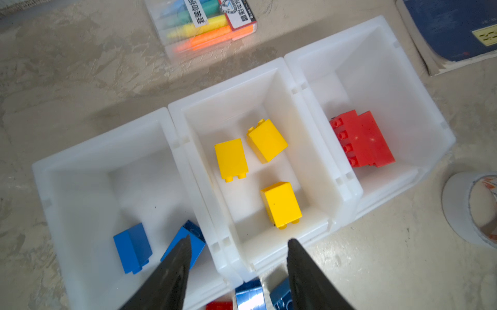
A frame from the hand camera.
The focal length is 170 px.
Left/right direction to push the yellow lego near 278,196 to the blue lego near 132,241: left.
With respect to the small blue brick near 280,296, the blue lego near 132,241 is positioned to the left in the frame.
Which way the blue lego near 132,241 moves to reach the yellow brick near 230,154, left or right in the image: right.
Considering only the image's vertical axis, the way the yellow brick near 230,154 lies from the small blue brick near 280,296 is up.
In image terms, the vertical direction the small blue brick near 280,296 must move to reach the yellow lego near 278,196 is up.
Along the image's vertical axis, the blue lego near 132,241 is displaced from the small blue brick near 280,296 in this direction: up.
